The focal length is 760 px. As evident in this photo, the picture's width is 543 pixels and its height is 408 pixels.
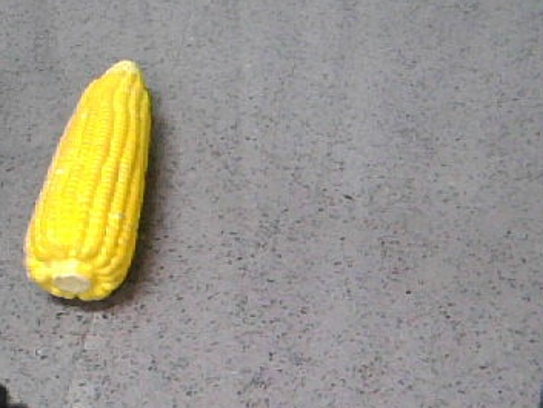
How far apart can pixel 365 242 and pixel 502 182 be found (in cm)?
9.8

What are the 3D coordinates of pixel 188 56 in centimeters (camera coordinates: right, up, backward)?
(-5.9, 10.4, -53.8)

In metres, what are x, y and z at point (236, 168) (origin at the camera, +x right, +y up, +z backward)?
(-0.021, 0.021, -0.451)

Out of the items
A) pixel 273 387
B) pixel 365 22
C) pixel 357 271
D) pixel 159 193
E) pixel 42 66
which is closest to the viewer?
pixel 273 387

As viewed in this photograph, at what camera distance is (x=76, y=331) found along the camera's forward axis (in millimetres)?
361

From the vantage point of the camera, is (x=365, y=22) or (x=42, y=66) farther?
(x=365, y=22)

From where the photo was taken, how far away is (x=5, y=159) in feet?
1.48

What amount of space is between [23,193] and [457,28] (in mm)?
337

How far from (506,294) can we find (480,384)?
58 millimetres

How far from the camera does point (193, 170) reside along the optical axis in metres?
0.45

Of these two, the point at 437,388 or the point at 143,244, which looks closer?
the point at 437,388

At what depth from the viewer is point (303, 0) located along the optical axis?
1.964ft

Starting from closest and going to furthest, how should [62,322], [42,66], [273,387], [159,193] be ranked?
[273,387]
[62,322]
[159,193]
[42,66]

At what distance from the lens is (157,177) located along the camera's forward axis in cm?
44.4

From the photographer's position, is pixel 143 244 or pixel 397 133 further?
pixel 397 133

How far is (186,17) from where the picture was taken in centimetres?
57.5

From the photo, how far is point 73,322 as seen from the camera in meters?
0.36

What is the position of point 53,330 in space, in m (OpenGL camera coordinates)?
(-0.105, -0.061, -0.362)

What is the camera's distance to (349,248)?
0.41 meters

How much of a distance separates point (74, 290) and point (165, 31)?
26.6 cm

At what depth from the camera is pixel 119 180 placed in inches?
15.02

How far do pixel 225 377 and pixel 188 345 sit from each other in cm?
2.5

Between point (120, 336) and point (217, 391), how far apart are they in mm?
56
